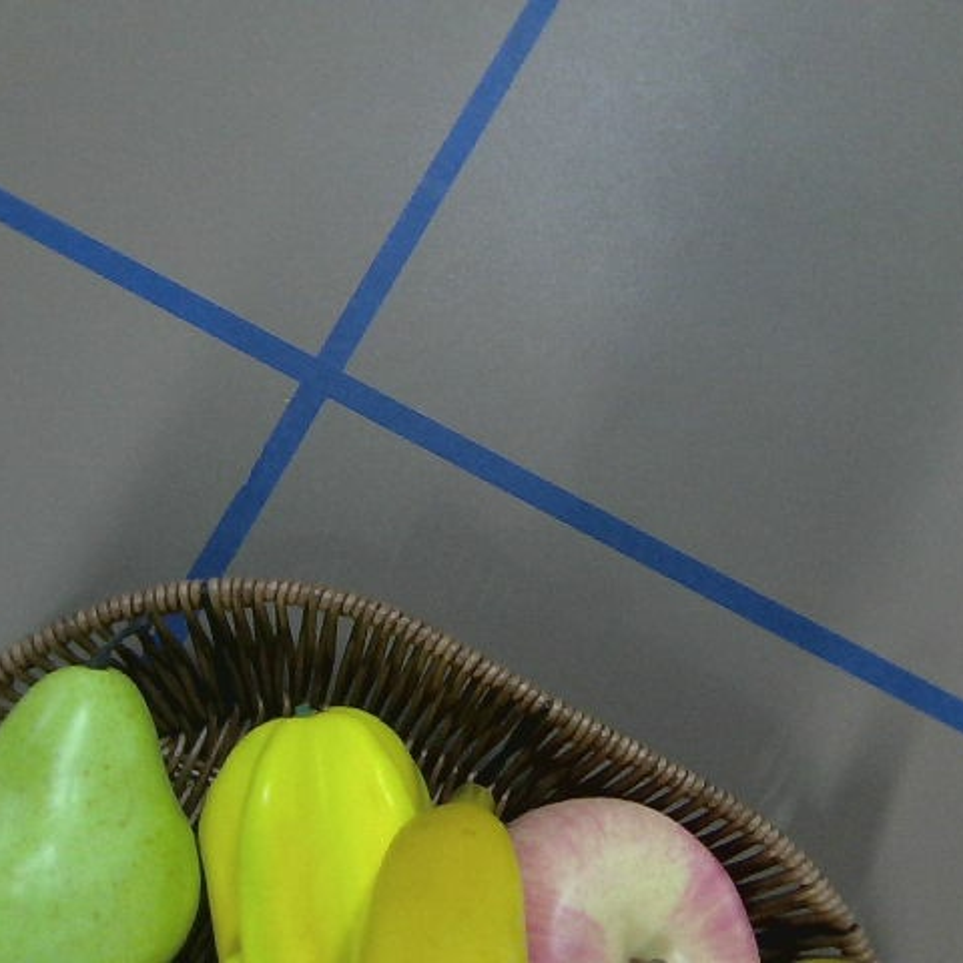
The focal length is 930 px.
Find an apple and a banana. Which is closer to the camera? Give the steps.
Apple: pixel (624, 887), depth: about 22.6 cm
Banana: pixel (446, 903), depth: about 19.5 cm
Comparison: 19.5 < 22.6
Closer: banana
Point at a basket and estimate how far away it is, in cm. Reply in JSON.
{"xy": [223, 653], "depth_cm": 27.2}
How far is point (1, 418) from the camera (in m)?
0.306
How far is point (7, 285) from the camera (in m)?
0.311
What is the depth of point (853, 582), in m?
0.316
